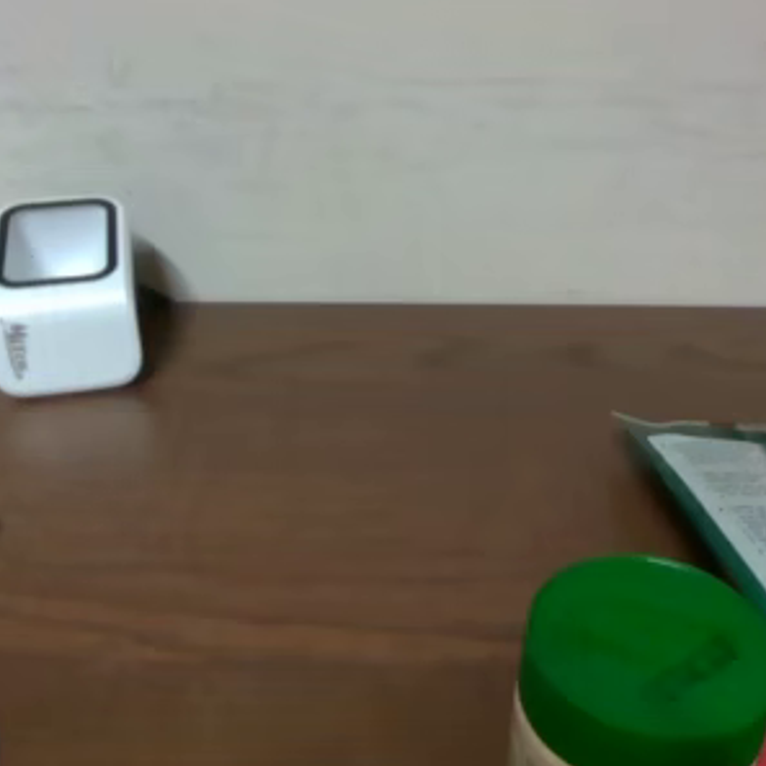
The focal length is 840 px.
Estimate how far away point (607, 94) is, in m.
0.529
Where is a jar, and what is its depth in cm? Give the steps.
Pixel: (651, 658)
Opposite edges: (513, 711), (762, 742)
Apparent span = √((762 − 513)² + (742 − 711)²) = 251 px
Physical span ≈ 6.0 cm
Depth = focal length × physical span ÷ apparent span = 840 × 6.0 ÷ 251 = 20.1 cm
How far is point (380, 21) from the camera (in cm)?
51.5
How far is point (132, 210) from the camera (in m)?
0.587
